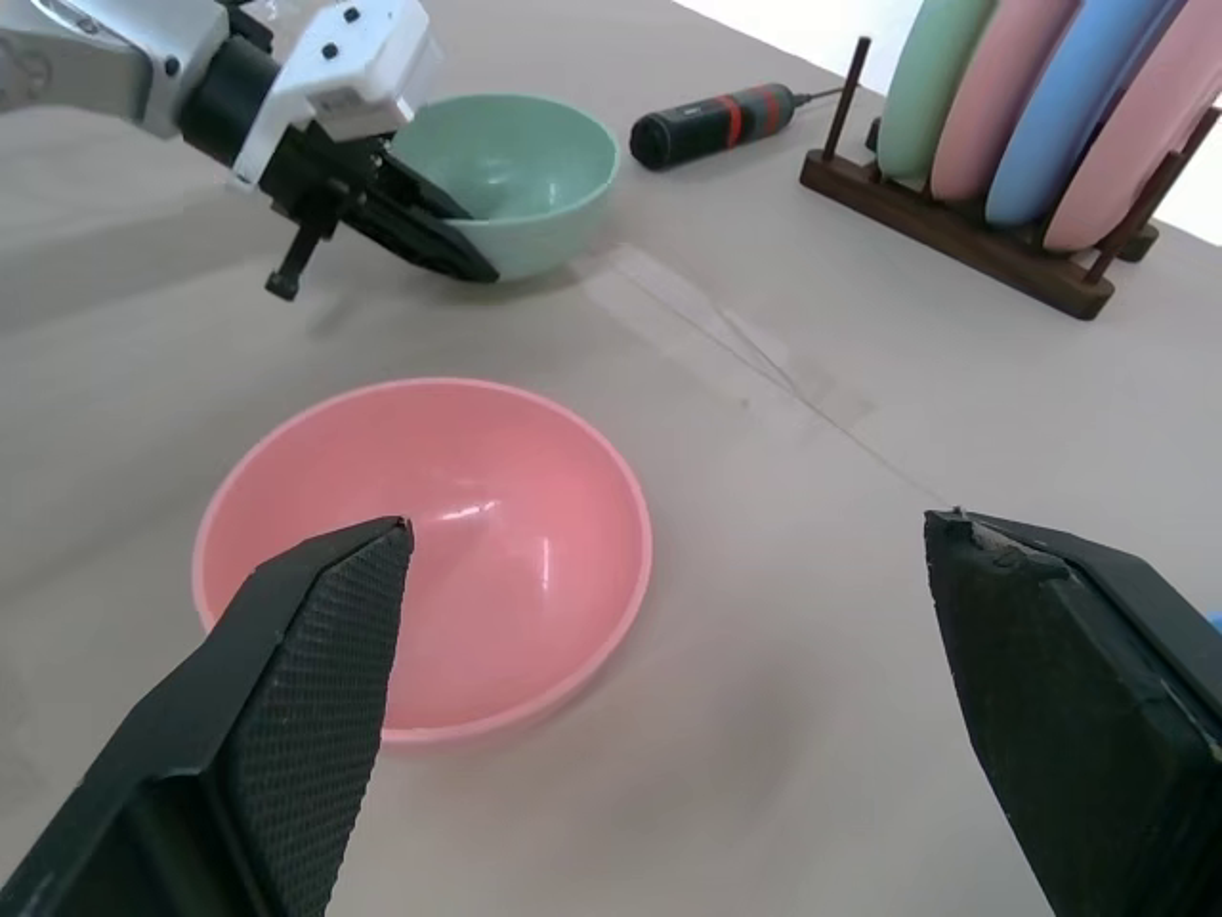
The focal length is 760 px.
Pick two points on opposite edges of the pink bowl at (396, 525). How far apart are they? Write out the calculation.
True size ≈ 13.0 cm
Edge pixels: (264, 442), (606, 658)
Size in pixels = √((606 - 264)² + (658 - 442)²) = 404 px
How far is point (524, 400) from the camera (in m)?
0.279
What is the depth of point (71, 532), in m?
0.275
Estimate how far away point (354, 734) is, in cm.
8.0
